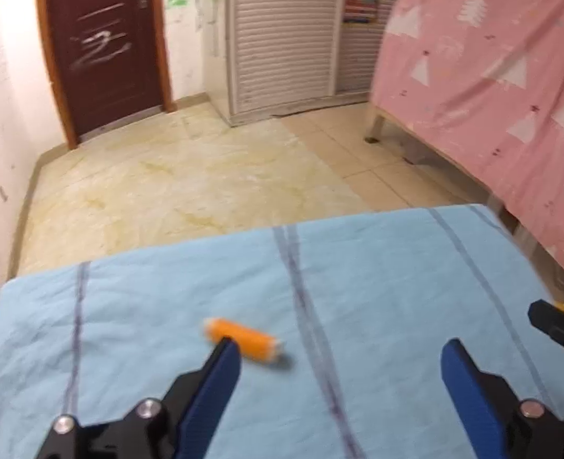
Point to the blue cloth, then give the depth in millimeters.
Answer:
(388,275), 268 millimeters

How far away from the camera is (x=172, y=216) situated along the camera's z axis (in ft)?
4.876

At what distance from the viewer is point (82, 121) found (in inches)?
81.70

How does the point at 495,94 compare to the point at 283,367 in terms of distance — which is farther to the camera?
the point at 495,94

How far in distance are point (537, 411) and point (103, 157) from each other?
2.368 meters

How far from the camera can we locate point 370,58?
218.9 centimetres

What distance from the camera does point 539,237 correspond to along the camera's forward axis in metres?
1.008

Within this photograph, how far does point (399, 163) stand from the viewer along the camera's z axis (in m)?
1.760

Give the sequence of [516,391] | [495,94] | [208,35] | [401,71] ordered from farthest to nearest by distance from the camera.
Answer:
[208,35] > [401,71] > [495,94] > [516,391]

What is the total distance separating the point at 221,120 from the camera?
2184 mm

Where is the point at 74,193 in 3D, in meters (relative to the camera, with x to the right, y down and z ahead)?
(-1.288, -0.252, 1.694)

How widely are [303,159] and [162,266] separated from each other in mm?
1584

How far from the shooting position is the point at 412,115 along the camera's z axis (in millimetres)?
1512

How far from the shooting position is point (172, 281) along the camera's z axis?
26.8 cm

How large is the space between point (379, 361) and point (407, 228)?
0.147m

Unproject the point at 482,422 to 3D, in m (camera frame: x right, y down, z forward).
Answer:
(0.051, 0.051, 0.062)

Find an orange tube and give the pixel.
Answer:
(244, 340)

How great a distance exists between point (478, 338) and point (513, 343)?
0.036 m

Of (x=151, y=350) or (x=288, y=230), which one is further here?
(x=288, y=230)
